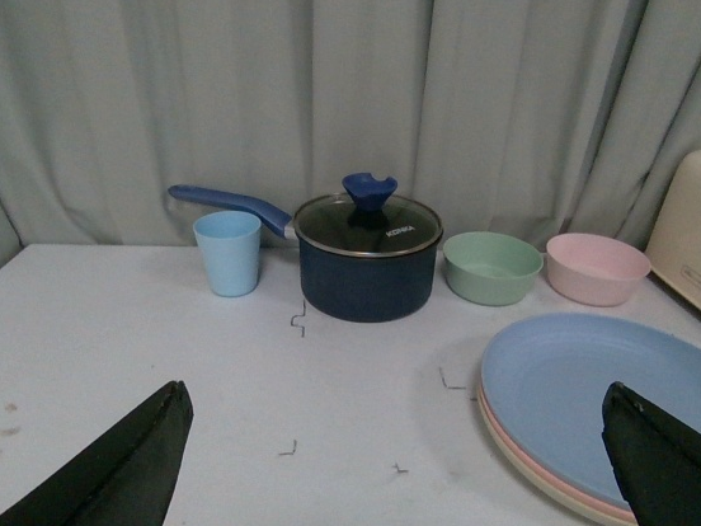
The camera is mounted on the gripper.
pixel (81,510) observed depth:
6.5 centimeters
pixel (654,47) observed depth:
56.4 centimeters
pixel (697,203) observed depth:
59.7 centimeters
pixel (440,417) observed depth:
44.2 centimeters
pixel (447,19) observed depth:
53.2 centimeters
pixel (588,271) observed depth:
67.8 centimeters
